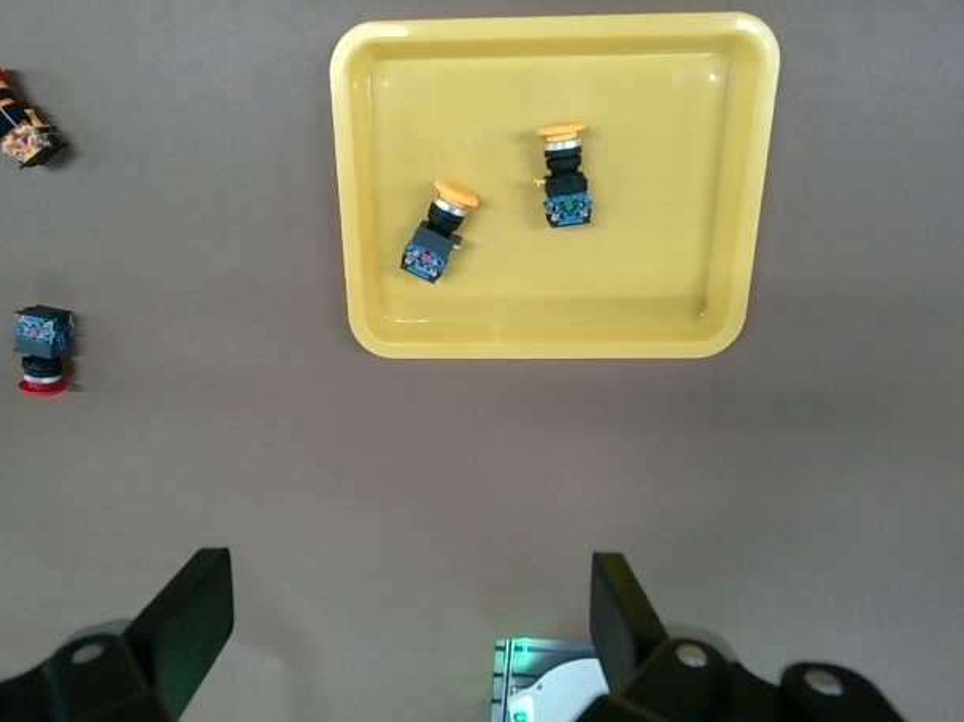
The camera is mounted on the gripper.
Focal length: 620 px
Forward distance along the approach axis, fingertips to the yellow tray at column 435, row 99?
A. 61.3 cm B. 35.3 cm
B. 35.3 cm
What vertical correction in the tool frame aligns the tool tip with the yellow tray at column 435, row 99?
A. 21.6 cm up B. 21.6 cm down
A. 21.6 cm up
